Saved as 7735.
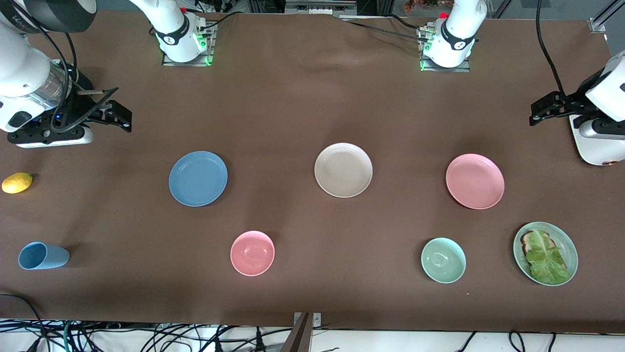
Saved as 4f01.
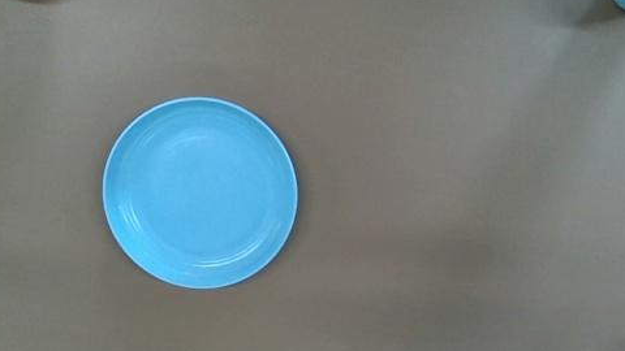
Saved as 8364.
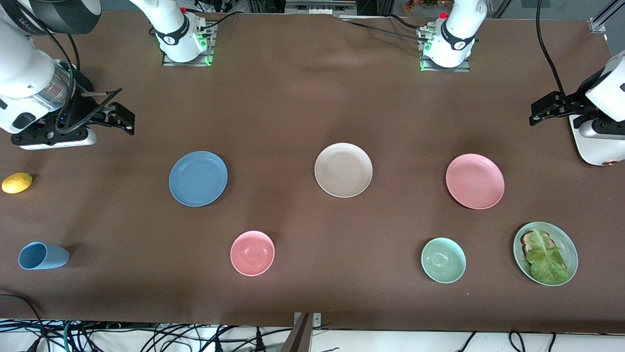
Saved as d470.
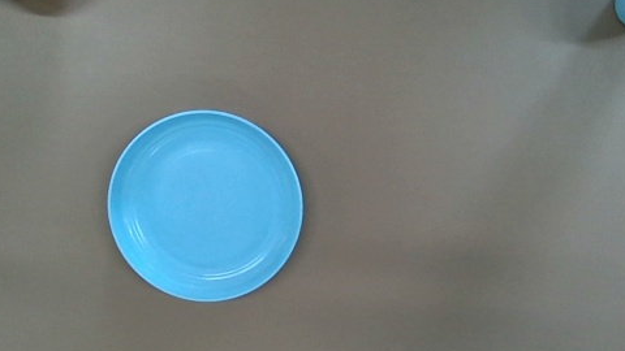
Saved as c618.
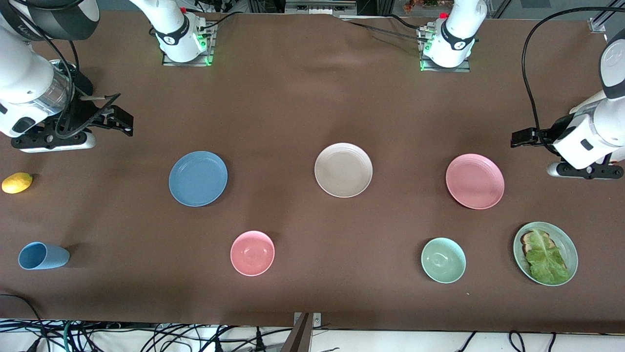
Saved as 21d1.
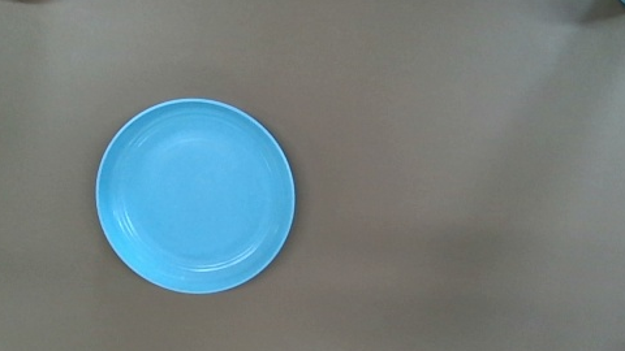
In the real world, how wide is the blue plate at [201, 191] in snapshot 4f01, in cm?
20.4
